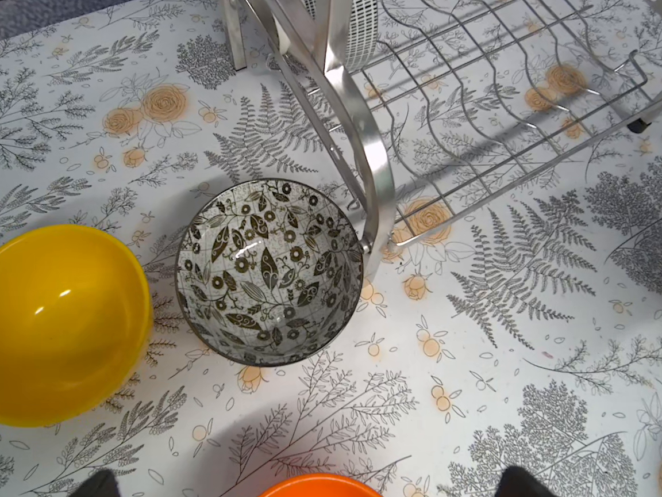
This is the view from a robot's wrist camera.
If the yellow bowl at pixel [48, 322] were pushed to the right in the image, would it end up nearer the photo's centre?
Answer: yes
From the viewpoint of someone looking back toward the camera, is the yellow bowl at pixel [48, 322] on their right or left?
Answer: right
